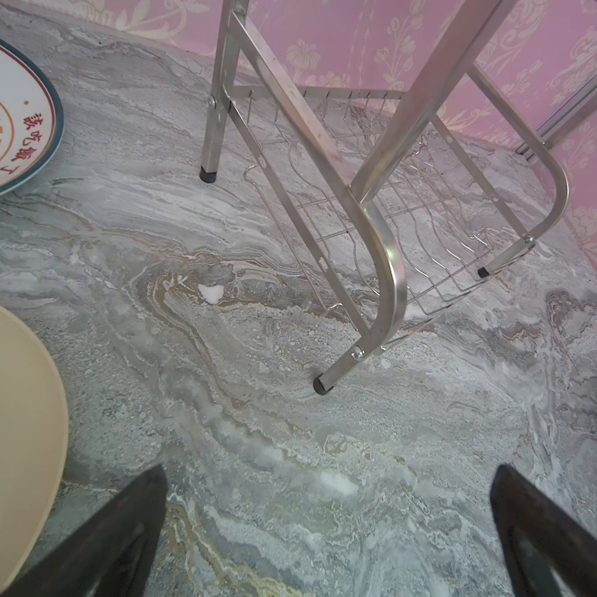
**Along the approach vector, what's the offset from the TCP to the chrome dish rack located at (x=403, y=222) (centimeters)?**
Roughly 39 cm

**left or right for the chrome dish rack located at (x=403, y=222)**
Right

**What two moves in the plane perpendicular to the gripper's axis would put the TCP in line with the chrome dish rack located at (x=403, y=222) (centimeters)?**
10 cm right, then 4 cm down

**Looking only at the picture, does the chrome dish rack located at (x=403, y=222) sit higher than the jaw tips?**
Yes

